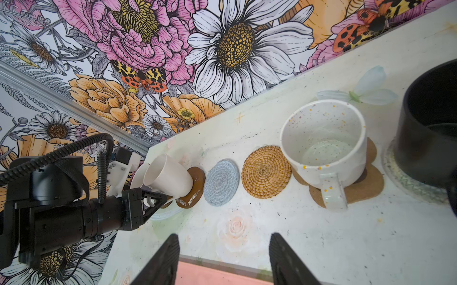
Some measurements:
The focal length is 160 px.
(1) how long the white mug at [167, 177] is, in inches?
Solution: 4.7 inches
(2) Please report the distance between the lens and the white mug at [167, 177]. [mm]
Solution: 358 millimeters
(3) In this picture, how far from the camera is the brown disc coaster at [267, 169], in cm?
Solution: 32.0 centimeters
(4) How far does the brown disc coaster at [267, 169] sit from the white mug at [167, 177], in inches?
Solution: 8.6 inches
